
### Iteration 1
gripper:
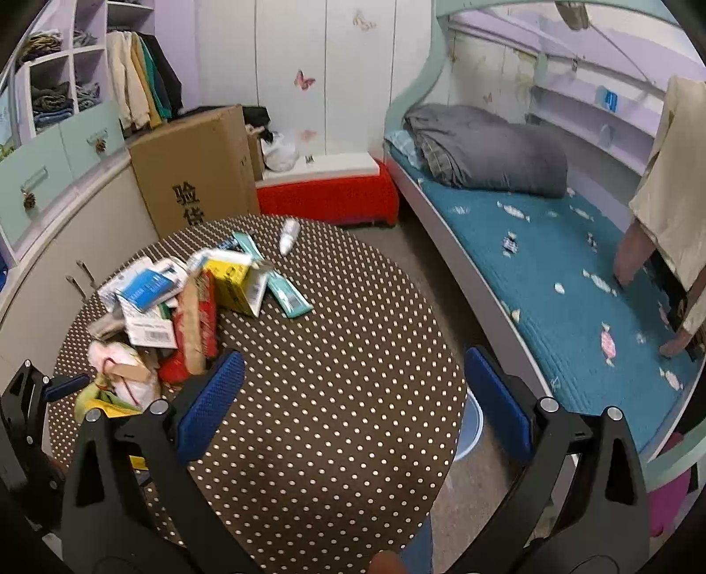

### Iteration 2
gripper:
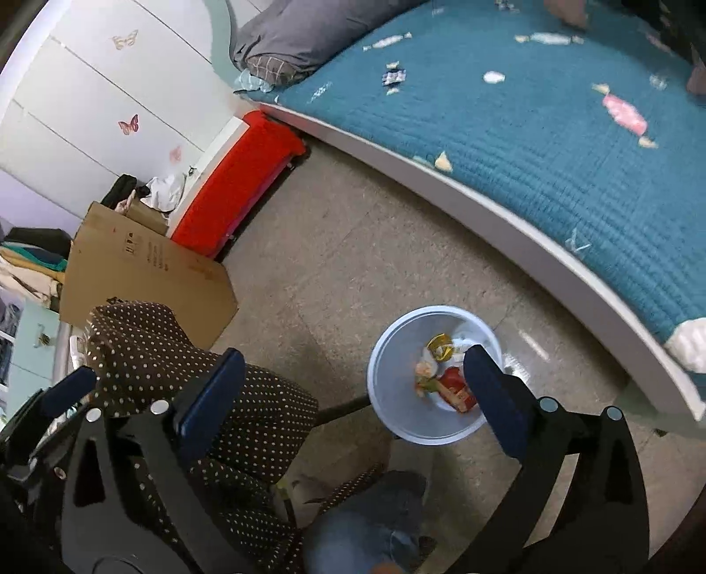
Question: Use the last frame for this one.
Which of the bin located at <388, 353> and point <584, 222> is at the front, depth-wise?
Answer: Of the bin located at <388, 353> and point <584, 222>, nearest the camera position is point <584, 222>.

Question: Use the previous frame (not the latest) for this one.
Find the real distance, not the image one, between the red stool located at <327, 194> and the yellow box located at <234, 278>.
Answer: Straight-line distance, the red stool located at <327, 194> to the yellow box located at <234, 278>: 1252 millimeters.

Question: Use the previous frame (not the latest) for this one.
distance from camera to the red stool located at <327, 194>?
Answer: Seen from the camera, the red stool located at <327, 194> lies at a depth of 1436 millimeters.

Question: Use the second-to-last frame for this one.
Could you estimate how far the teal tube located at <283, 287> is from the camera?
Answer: Along the camera's viewing axis, the teal tube located at <283, 287> is 313 millimeters out.

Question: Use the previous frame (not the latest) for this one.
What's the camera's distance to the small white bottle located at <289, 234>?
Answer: The distance from the camera to the small white bottle located at <289, 234> is 383 millimeters.

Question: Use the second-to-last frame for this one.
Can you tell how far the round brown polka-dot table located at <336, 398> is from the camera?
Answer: In camera coordinates, the round brown polka-dot table located at <336, 398> has a depth of 230 millimeters.

